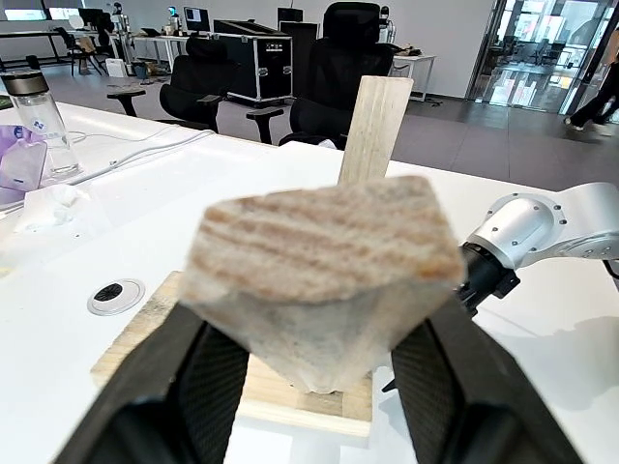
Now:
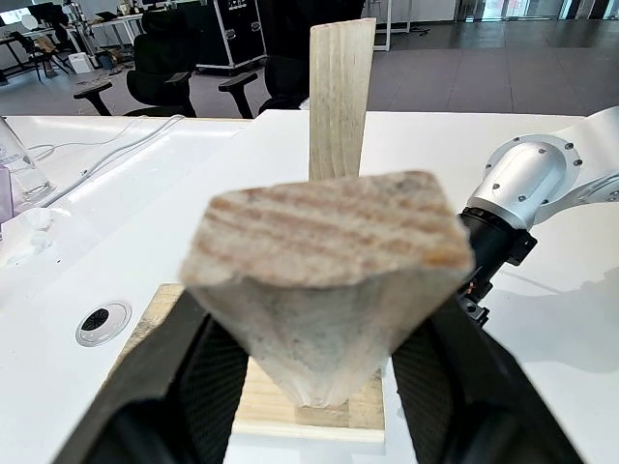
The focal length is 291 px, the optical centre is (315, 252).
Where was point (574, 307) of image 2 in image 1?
[548, 352]
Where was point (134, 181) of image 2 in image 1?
[160, 178]
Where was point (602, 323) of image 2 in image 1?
[572, 370]
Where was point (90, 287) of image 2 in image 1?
[105, 262]
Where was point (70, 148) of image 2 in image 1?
[103, 140]
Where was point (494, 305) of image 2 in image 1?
hidden
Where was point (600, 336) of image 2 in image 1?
[569, 381]
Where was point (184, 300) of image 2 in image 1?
on the gripper
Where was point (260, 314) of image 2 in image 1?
on the gripper
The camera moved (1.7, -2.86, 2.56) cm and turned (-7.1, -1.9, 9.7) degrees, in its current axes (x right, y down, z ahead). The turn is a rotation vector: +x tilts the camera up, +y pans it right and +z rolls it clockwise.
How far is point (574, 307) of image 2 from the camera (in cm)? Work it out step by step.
In image 1: (548, 352)
Lens distortion: small
With the camera's turn undone = (548, 352) rotated by (7.1, 1.9, -9.7) degrees = (568, 275)
Parallax in y = 275 - 307 = -32 px
Pixels from centre = 275 - 252 = 23 px
Depth = (focal length * move down - pixels from centre * move ahead) / parallax = (291 * (-2.86) - 23 * 2.56) / (-32) = (-832.26 - 58.88) / (-32) = -891.14 / (-32) = 27.8 cm
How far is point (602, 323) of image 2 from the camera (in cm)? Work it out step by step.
In image 1: (572, 370)
Lens distortion: small
With the camera's turn undone = (572, 370) rotated by (7.1, 1.9, -9.7) degrees = (594, 288)
Parallax in y = 288 - 323 = -35 px
Pixels from centre = 288 - 252 = 36 px
Depth = (focal length * move down - pixels from centre * move ahead) / parallax = (291 * (-2.86) - 36 * 2.56) / (-35) = (-832.26 - 92.16) / (-35) = -924.42 / (-35) = 26.4 cm
